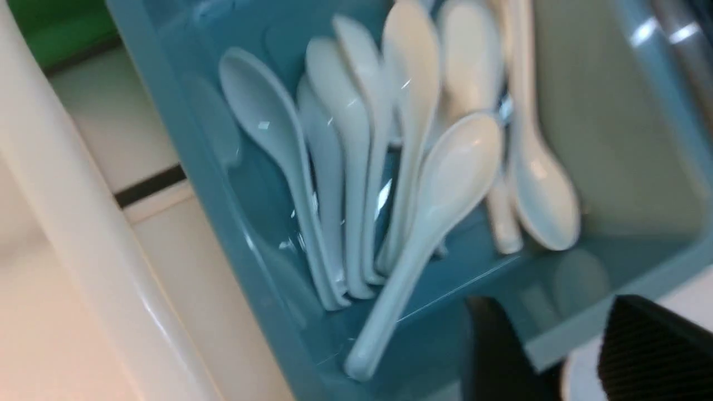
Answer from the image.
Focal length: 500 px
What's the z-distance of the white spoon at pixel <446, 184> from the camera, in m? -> 0.275 m or so.
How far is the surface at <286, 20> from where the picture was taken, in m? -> Roughly 0.297 m.
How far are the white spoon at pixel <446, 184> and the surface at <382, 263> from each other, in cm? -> About 5.6 cm apart.
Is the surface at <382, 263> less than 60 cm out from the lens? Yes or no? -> yes
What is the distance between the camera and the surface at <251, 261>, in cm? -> Maybe 20.0 cm.
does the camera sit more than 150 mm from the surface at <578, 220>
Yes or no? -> yes
